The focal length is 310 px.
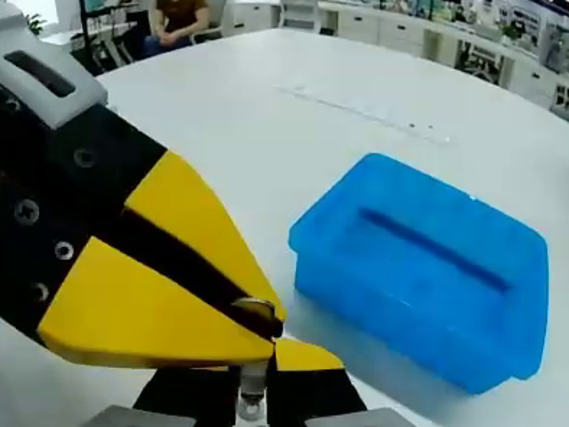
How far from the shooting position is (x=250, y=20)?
113.58 inches

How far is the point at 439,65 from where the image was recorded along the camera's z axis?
2.478 feet

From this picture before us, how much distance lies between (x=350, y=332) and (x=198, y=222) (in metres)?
0.15

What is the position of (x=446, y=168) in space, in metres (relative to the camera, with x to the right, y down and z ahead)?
(0.200, -0.051, 0.332)

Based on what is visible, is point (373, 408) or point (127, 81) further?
point (127, 81)

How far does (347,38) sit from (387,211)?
8.692 feet

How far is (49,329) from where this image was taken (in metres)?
0.04

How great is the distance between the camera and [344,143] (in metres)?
0.36

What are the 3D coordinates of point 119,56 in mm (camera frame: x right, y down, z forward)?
(-1223, -1165, 1817)

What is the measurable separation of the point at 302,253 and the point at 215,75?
49.9cm

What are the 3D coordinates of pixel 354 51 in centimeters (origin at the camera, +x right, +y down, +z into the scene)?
(21.2, -45.7, 76.8)

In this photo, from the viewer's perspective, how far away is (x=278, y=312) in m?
0.07

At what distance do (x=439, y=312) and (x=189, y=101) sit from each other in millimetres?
441

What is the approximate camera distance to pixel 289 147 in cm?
34.4

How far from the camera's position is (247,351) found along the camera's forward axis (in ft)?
0.20

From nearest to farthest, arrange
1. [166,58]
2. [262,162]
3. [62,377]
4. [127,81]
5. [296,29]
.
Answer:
[62,377] → [262,162] → [127,81] → [166,58] → [296,29]

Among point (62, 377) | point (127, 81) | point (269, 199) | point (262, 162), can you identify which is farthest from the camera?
point (127, 81)

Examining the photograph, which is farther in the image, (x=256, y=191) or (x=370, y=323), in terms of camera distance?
(x=256, y=191)

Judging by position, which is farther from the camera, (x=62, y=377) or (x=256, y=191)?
(x=256, y=191)

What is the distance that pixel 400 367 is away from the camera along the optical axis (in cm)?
16.4

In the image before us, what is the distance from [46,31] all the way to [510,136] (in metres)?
4.33

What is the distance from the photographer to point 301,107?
434 mm

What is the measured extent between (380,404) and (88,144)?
0.18 metres
